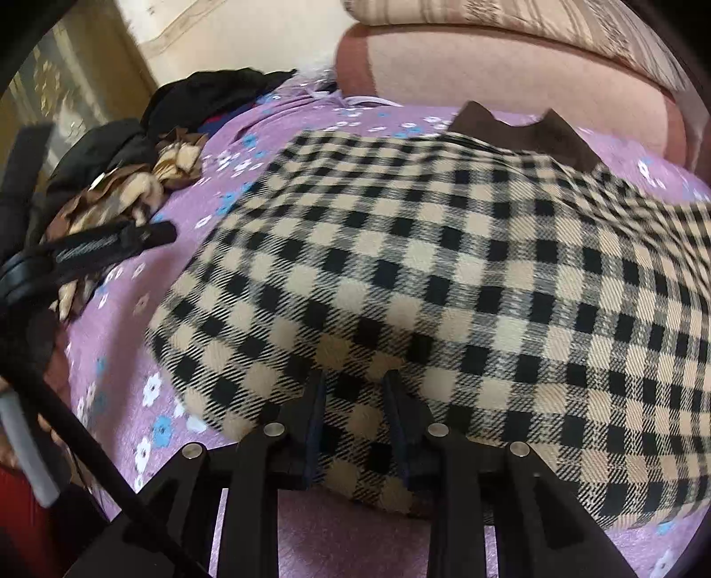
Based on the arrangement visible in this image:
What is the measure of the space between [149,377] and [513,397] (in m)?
0.263

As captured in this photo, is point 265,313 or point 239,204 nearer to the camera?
point 265,313

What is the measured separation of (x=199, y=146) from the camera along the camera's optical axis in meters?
0.418

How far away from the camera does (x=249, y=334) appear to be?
0.146m

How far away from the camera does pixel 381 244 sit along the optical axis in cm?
15.1

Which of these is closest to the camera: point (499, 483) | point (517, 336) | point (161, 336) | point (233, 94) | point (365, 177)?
point (499, 483)

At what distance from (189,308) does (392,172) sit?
7.13 inches

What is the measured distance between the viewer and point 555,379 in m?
0.102

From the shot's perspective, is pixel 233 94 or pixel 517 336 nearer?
pixel 517 336

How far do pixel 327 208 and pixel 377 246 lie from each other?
2.09 inches

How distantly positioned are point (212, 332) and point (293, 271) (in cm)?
6.1

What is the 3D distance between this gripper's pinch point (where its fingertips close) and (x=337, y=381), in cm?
1.0

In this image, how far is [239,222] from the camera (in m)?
0.192

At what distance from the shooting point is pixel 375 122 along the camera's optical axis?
0.361 meters

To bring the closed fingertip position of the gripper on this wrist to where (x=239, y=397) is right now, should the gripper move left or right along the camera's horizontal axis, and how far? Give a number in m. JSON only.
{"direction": "left", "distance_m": 0.061}

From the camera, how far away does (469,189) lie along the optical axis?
0.526ft

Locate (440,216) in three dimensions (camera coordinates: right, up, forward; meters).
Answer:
(0.053, 0.053, 0.154)

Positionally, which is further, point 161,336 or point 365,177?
point 365,177

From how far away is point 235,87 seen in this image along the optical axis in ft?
1.692

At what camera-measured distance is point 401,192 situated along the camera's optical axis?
0.174 meters

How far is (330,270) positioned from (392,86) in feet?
1.592

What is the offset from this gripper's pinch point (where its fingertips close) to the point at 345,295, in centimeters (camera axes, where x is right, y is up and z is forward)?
(-0.5, 4.1, 1.4)

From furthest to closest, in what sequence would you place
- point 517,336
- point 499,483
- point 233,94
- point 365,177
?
point 233,94, point 365,177, point 517,336, point 499,483

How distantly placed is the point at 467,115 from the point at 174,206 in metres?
0.456

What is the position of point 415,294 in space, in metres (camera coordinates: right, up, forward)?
(0.032, 0.005, 0.139)

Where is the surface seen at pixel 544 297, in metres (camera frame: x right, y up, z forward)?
(0.098, 0.003, 0.116)

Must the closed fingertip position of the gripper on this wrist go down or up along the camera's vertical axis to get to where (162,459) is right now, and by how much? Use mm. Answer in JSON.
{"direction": "down", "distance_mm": 76}
